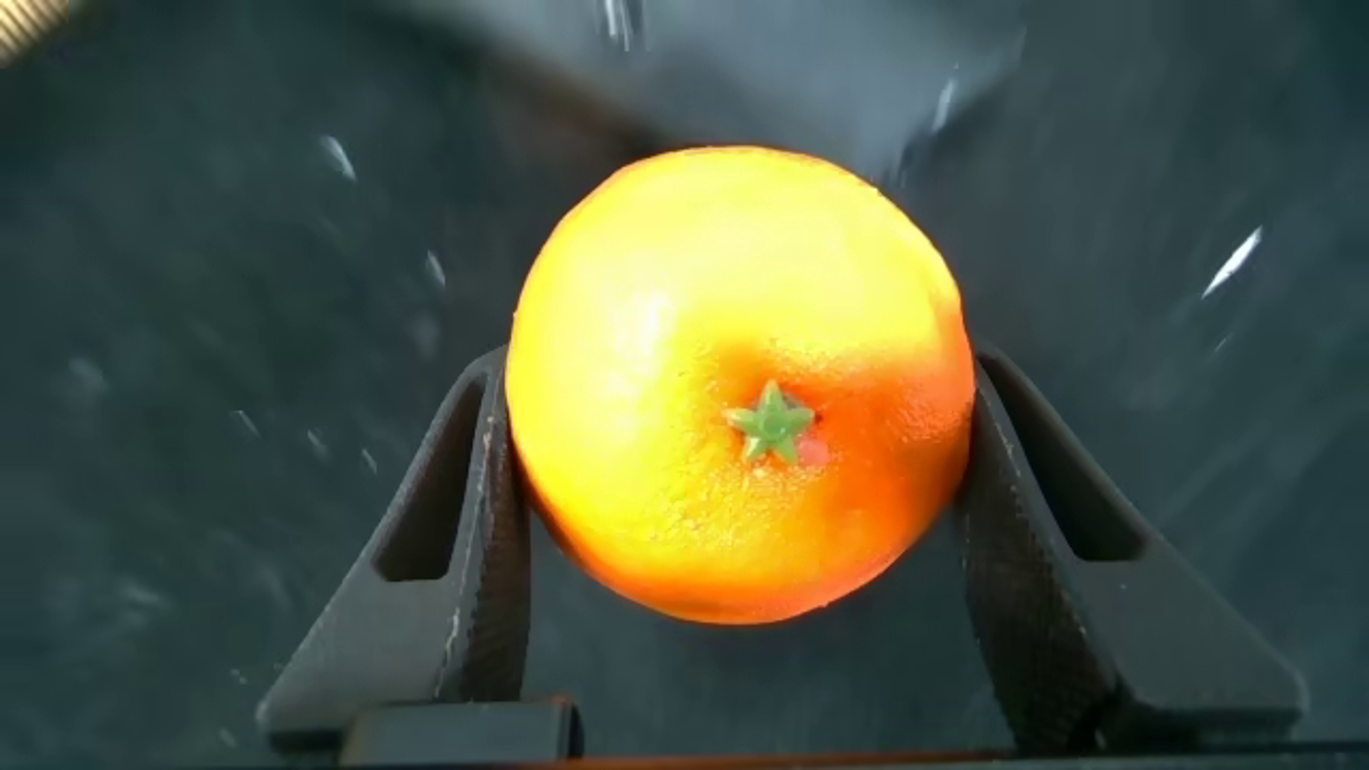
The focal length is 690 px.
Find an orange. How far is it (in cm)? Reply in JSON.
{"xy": [739, 377], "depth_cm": 8.2}
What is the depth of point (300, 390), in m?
0.174
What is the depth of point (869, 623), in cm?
19.7
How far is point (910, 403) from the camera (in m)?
0.088
